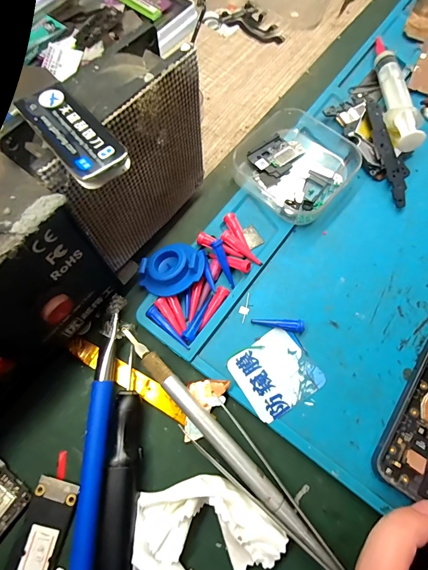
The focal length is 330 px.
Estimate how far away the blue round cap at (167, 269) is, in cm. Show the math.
Endpoints: (139, 269), (204, 269)
Actual span: about 3.5 cm
Span in the image = 204 - 139 = 65 px
Depth = focal length * actual span / span in the image = 330 * 3.5 / 65 = 17.8 cm
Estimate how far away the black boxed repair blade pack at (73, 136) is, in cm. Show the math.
Endpoints: (39, 92), (113, 179)
Actual span: about 3.8 cm
Span in the image = sqrt((113 - 39)^2 + (179 - 92)^2) = 114 px
Depth = focal length * actual span / span in the image = 330 * 3.8 / 114 = 11.0 cm
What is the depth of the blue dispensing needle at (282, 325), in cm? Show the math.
Endpoints: (251, 322), (304, 326)
Actual span: about 2.9 cm
Span in the image = sqrt((304 - 251)^2 + (326 - 322)^2) = 53 px
Depth = focal length * actual span / span in the image = 330 * 2.9 / 53 = 18.1 cm
